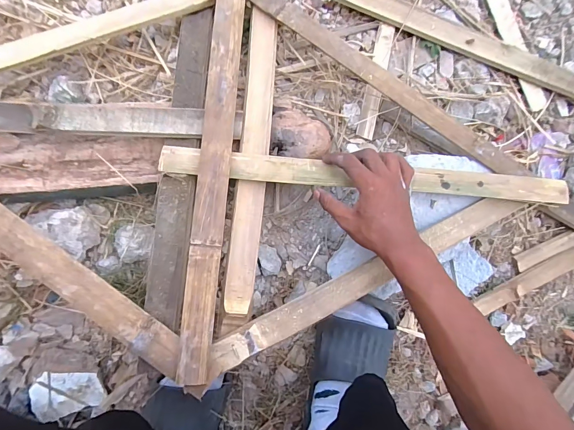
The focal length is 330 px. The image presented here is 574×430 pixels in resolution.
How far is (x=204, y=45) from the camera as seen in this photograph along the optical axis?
444 millimetres

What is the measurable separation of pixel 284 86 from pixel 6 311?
0.49 m

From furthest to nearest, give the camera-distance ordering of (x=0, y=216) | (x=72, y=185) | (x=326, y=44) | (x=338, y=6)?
(x=338, y=6)
(x=326, y=44)
(x=72, y=185)
(x=0, y=216)

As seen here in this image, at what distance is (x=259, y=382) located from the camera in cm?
47.3

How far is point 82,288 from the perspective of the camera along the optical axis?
35.3 centimetres

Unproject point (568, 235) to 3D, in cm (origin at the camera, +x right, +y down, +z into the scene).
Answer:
(45.3, 3.3, 53.4)

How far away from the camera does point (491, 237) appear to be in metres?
0.53

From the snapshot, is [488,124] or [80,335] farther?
[488,124]

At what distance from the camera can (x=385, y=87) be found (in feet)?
1.41

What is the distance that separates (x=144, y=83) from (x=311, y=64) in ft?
0.79

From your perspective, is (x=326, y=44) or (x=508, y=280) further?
(x=508, y=280)

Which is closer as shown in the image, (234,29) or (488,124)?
(234,29)

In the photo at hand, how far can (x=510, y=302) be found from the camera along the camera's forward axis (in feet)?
1.72

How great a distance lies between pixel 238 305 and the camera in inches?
15.23

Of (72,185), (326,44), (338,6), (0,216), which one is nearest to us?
(0,216)

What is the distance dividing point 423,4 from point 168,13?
0.38 m

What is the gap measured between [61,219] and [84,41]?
0.22m

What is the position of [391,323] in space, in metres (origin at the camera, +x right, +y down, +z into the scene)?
(0.142, 0.148, 0.454)

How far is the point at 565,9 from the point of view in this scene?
529mm

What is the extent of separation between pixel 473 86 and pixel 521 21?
0.439ft

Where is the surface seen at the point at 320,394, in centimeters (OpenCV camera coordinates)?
(4.3, 23.4, 43.2)

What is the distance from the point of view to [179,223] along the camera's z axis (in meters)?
0.40

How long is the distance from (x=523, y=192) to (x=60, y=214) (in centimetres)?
58.3
